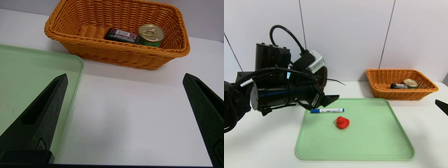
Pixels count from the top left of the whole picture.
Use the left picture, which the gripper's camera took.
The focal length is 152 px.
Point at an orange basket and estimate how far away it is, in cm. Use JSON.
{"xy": [115, 50], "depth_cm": 30.8}
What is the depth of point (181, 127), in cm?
29.3
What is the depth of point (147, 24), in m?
0.39
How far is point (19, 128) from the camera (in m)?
0.07
